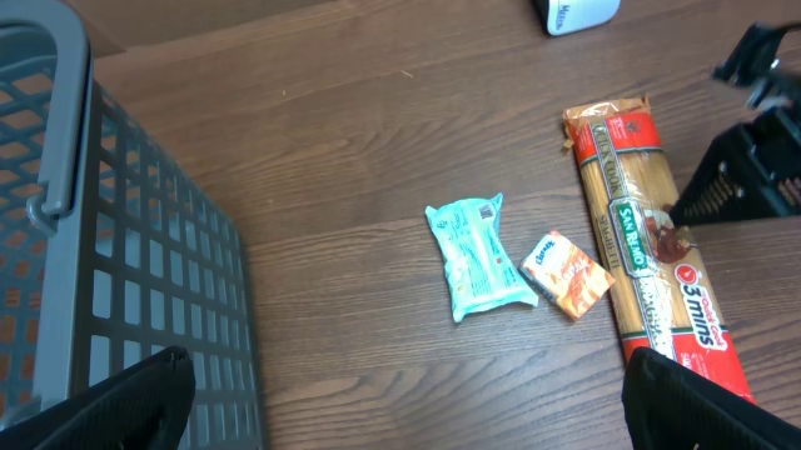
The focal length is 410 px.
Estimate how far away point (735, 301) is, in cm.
37.7
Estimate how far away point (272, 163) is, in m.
0.518
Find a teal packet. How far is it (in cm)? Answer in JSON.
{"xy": [488, 286], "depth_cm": 39.1}
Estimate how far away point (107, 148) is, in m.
0.254
